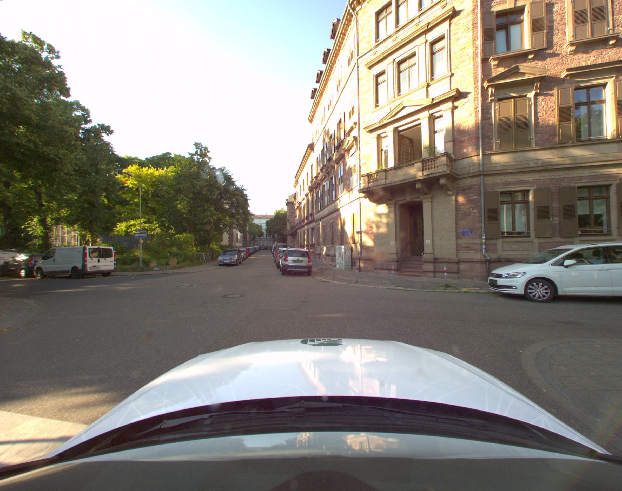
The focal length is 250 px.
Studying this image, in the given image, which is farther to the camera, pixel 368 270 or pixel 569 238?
pixel 368 270

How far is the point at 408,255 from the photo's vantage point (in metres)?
14.3

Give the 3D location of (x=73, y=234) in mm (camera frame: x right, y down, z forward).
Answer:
(-45919, -2155, 50347)

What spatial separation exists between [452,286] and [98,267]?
19.7 meters

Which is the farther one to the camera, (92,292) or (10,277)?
(10,277)

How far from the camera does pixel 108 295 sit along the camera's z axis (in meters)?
9.33

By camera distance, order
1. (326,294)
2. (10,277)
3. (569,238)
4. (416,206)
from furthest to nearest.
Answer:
(10,277) → (416,206) → (569,238) → (326,294)

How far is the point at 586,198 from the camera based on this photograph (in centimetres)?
983

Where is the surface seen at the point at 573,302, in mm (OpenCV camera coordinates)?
(7237, 1544, 6738)

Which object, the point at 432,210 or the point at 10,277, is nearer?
the point at 432,210

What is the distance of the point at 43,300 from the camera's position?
356 inches

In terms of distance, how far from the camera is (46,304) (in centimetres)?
829

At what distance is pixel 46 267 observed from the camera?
16.3 m

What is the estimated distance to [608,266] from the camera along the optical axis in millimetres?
6459

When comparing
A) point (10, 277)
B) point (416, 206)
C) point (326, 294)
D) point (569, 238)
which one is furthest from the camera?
point (10, 277)

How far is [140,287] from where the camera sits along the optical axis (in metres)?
11.0

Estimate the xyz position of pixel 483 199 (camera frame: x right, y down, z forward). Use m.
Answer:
(7.51, -1.99, 10.65)

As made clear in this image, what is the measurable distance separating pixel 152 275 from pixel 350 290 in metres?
14.8

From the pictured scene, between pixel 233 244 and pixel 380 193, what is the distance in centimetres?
4925

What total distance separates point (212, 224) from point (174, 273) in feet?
49.1

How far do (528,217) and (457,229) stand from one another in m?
2.68

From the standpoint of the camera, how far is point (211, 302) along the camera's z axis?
288 inches

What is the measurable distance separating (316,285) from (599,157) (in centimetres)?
1229
